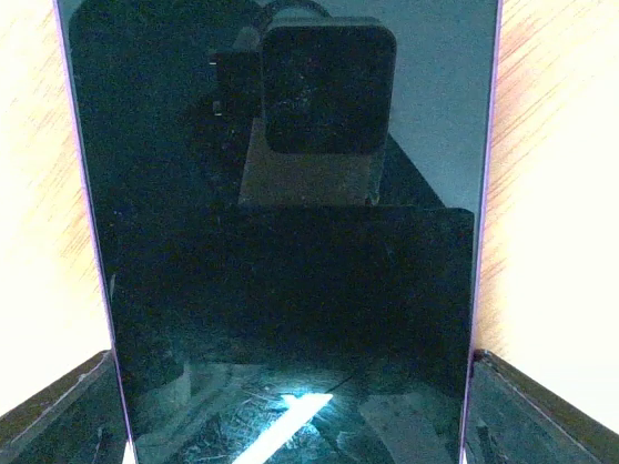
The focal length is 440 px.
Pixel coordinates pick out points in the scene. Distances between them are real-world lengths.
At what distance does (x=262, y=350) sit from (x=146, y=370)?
0.024 m

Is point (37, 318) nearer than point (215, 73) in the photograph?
No

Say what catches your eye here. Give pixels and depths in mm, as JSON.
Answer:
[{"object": "purple-edged phone", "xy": [294, 233], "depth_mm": 79}]

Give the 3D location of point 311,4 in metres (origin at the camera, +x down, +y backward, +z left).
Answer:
(-0.036, -0.068, 0.000)

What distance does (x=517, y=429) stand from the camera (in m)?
0.062

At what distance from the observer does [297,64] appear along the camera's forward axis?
71 millimetres

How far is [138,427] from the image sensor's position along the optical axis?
0.287ft

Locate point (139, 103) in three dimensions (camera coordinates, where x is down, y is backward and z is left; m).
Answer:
(-0.022, -0.073, 0.029)

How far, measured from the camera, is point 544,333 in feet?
0.304

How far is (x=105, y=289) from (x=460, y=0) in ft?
0.263

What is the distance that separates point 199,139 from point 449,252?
0.160 feet

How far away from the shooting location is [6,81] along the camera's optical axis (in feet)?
0.292

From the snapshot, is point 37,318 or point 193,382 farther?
point 37,318

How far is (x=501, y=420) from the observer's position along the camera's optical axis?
0.066 meters

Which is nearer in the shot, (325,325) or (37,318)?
(325,325)

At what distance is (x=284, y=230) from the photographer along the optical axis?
0.258ft

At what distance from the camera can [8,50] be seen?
8.7cm

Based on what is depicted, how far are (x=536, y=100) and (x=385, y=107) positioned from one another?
2.8 cm
